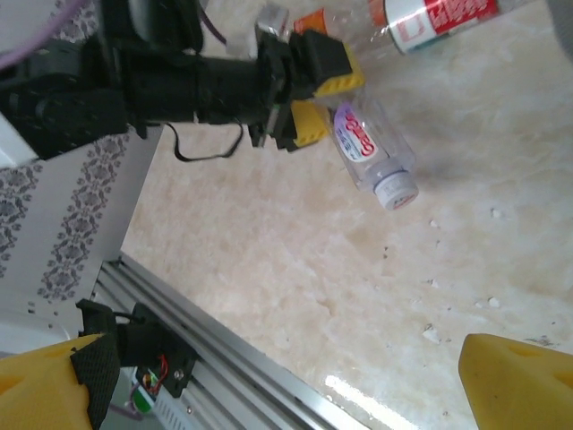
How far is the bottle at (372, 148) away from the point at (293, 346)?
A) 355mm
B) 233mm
B
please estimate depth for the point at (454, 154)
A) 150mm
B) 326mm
B
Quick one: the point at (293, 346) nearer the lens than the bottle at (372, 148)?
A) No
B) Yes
A
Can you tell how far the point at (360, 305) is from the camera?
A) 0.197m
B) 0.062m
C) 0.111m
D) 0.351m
D
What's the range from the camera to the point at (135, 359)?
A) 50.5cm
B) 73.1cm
A
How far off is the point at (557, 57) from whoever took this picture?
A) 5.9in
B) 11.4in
B
